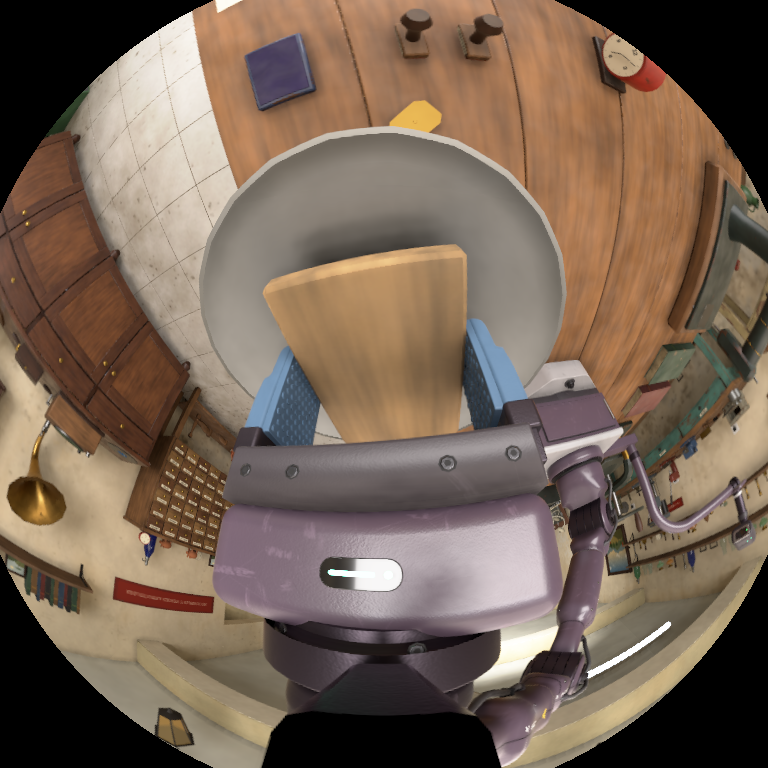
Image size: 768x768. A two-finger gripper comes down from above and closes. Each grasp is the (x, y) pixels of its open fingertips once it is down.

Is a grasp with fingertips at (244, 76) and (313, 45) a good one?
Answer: Yes

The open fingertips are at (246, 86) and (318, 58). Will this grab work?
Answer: Yes

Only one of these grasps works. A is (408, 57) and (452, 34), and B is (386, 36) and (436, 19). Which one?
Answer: B

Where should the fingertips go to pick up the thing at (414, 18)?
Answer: [[388, 26], [440, 34]]

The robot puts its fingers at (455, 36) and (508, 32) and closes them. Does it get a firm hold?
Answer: Yes

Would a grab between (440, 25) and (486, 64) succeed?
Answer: No

